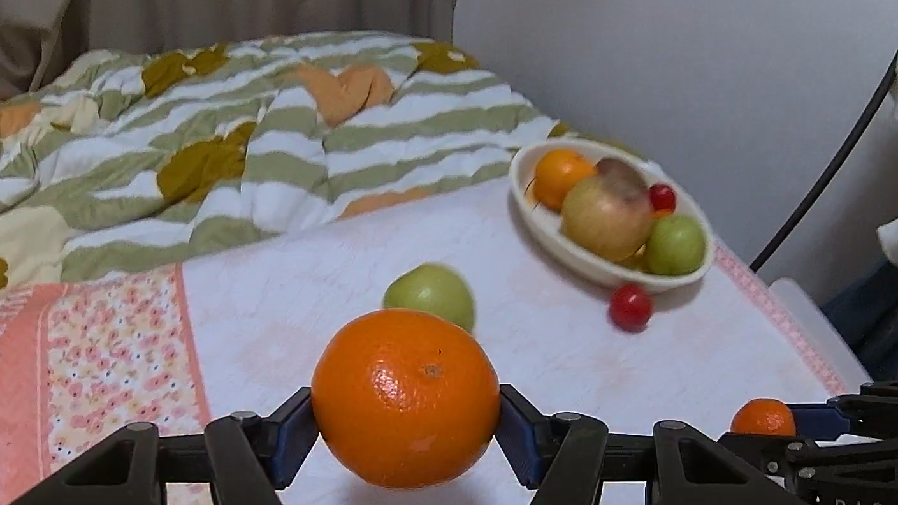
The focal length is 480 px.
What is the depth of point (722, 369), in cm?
31.2
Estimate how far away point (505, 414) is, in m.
0.13
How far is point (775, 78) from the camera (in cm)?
58.7
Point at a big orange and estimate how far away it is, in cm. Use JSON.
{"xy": [406, 392], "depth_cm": 12.2}
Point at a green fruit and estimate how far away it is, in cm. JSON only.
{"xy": [431, 289], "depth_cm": 27.2}
